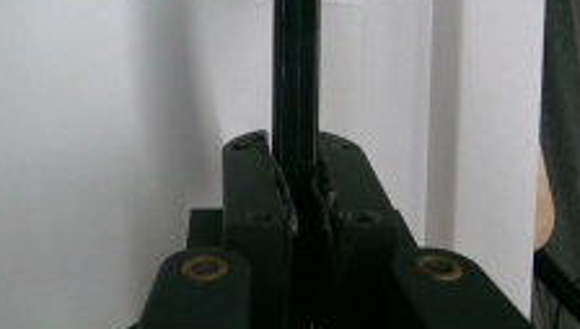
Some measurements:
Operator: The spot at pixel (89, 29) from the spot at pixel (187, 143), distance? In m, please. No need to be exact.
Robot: Around 0.05 m
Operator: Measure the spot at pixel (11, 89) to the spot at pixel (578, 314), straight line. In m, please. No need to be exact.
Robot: Around 1.34 m
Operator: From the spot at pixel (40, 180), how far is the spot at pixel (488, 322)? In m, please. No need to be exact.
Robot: Around 0.15 m
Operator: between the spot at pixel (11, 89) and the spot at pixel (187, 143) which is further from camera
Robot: The spot at pixel (187, 143)
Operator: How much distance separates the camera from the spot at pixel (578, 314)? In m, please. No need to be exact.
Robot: Around 1.26 m
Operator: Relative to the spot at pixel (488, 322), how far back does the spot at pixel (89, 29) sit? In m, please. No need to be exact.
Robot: Around 0.11 m
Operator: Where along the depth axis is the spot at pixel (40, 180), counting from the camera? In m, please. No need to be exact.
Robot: Around 0.18 m
